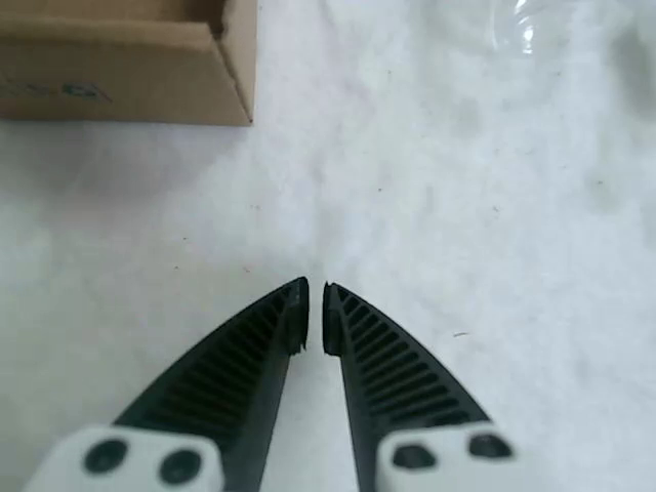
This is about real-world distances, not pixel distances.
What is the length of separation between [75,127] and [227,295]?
72 mm

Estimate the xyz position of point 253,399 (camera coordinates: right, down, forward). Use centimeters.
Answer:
(-1.7, 3.1, 9.3)

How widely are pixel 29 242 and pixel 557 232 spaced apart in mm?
172

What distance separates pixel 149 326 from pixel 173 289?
0.01 metres

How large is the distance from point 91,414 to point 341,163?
0.366 ft

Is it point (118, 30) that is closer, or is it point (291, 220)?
point (118, 30)

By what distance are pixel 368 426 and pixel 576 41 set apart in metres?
0.15

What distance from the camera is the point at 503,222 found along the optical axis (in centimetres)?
15.7

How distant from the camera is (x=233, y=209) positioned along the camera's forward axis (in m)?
0.15

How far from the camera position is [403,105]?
15.7 cm

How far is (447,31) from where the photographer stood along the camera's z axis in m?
0.16

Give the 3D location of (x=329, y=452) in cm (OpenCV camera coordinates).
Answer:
(-0.3, 6.7, 15.1)

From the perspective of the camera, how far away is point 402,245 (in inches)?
6.05

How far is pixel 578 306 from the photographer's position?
0.16 metres

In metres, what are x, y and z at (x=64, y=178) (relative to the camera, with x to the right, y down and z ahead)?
(-0.087, -0.021, 0.147)

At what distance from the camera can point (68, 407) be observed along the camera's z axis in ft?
0.47

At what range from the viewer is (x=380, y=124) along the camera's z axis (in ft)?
0.51

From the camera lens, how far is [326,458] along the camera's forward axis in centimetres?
15.0

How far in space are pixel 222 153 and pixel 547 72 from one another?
4.51 inches

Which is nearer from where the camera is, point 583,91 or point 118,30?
point 118,30

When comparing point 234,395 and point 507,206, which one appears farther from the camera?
point 507,206
